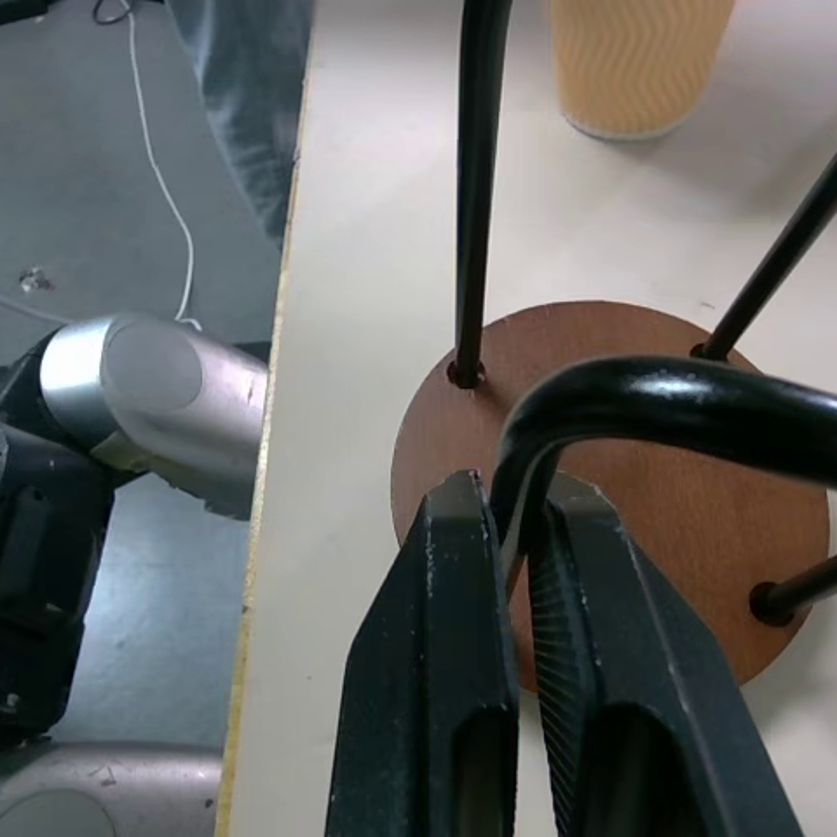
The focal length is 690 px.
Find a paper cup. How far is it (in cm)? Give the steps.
Location: (635, 60)
Edge pixels: (555, 69), (710, 69)
Span in the image = 710 - 555 = 155 px
Physical span ~ 5.2 cm
Distance from the camera = focal length * physical span / span in the image = 690 * 5.2 / 155 = 23.1 cm
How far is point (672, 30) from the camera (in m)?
0.210
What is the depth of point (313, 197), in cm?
25.8
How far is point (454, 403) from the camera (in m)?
0.163
